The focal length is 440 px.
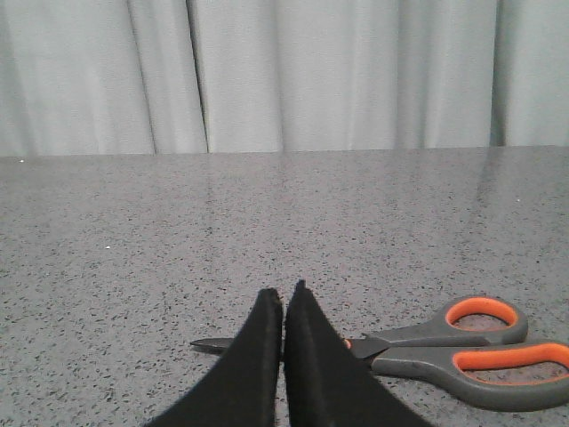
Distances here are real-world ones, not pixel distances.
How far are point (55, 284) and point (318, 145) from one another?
1.321 feet

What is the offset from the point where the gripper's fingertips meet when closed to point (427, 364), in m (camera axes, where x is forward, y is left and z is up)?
(0.102, -0.071, -0.050)

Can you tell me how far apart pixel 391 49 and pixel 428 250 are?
1.034 ft

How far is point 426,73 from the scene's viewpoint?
1.927ft

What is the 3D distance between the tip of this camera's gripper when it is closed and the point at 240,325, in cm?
15.3

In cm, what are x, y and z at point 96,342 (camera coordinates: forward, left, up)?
(24.9, 10.6, -8.3)

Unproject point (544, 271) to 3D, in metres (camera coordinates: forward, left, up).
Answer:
(0.314, -0.184, -0.054)

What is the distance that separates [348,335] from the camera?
253mm

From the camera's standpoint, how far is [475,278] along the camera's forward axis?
307 mm

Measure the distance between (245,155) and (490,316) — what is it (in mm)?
392

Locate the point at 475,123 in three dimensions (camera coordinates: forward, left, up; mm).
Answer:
(609, -262, 100)

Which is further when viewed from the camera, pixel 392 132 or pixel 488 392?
pixel 392 132

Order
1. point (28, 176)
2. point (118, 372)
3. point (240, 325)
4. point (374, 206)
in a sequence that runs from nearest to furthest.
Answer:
point (118, 372), point (240, 325), point (374, 206), point (28, 176)

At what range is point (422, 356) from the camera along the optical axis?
22.2 centimetres

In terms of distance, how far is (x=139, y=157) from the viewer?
588mm

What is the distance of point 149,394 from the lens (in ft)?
0.702

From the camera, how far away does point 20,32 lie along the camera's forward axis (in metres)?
0.539

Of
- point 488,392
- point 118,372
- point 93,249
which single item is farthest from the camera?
point 93,249

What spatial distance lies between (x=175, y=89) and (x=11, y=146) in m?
0.236

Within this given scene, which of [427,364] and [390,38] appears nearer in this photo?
[427,364]

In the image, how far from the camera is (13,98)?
57.1 cm

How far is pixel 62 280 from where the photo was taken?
309 millimetres

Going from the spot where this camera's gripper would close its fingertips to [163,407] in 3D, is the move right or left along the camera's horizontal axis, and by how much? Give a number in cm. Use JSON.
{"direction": "left", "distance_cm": 5.7}

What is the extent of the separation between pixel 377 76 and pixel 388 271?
332 millimetres

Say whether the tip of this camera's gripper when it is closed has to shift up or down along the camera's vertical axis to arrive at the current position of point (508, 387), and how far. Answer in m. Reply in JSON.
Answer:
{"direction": "down", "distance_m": 0.055}

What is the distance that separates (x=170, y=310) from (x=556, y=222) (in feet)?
1.091
